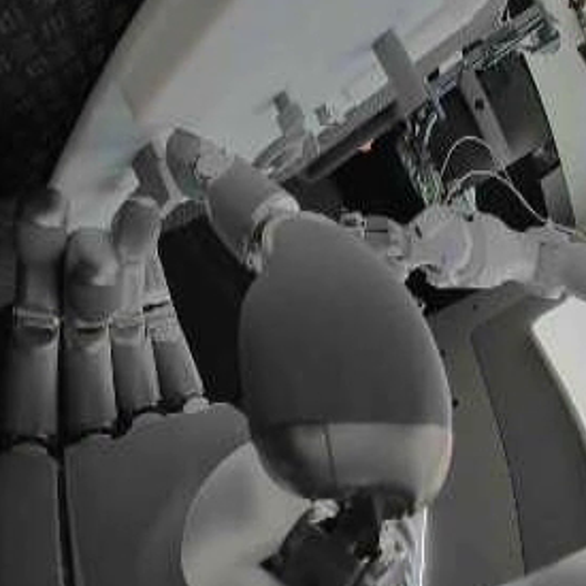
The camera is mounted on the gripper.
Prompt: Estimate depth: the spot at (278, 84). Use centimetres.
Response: 11.1 cm

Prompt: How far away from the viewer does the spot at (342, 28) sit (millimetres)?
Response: 98 mm

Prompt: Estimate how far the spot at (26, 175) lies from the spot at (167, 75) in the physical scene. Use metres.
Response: 0.066 m

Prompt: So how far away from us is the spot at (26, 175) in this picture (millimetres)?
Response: 69 mm

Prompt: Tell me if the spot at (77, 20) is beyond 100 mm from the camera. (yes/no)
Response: No

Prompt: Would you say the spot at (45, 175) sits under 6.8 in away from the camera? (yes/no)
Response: Yes

